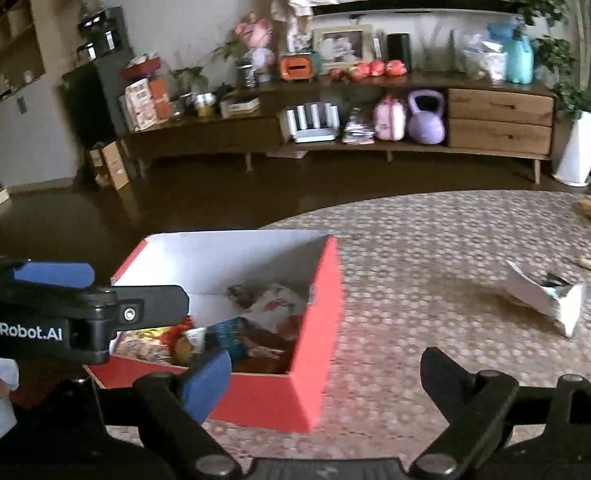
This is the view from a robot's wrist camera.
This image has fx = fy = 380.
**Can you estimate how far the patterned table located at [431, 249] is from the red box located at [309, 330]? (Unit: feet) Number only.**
1.0

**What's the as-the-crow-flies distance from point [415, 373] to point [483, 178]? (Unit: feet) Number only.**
5.1

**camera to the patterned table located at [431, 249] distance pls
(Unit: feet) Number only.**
1.8

